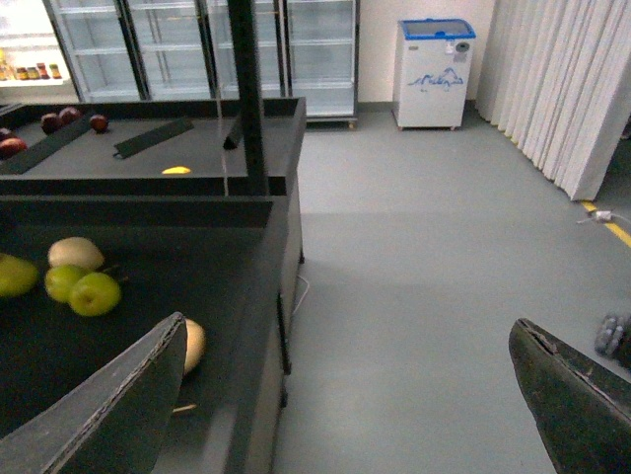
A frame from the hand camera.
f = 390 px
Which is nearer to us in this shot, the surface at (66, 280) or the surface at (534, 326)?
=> the surface at (534, 326)
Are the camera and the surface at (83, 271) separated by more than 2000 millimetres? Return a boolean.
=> false
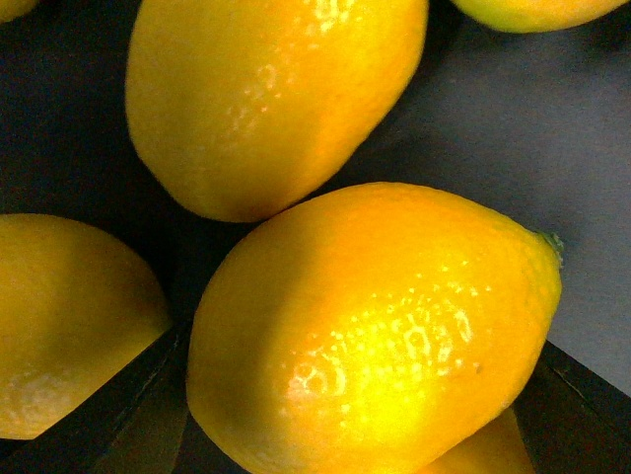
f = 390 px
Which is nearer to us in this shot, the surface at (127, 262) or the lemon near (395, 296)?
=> the lemon near (395, 296)
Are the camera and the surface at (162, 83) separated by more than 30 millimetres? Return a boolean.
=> true
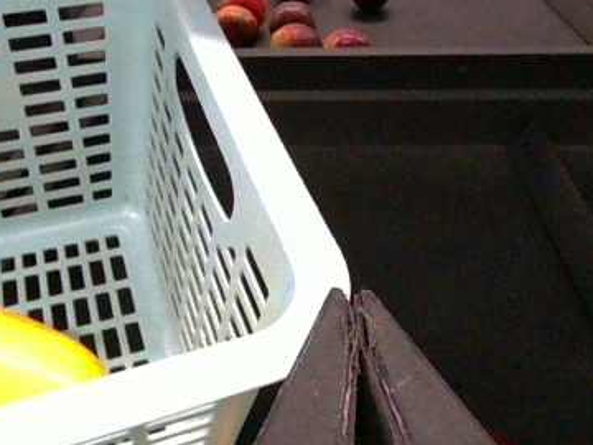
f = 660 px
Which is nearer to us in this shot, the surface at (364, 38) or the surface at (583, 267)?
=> the surface at (583, 267)
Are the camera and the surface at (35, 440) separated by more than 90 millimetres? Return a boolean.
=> true
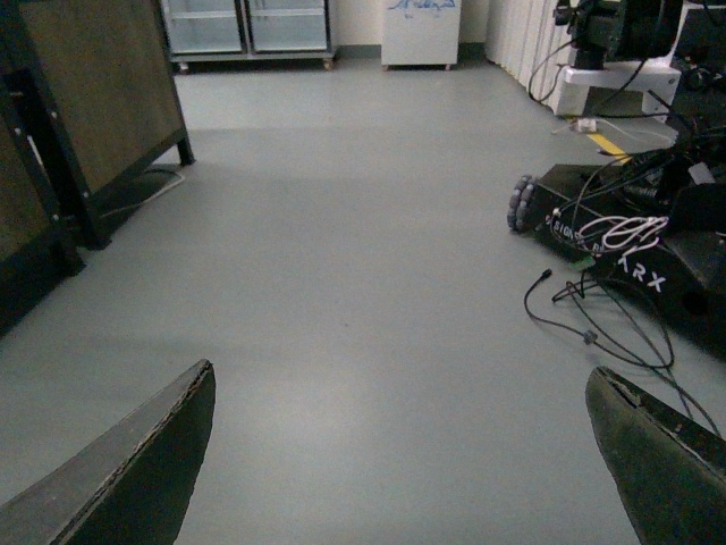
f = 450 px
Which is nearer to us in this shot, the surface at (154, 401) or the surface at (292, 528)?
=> the surface at (154, 401)
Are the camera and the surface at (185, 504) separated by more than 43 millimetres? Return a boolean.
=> true
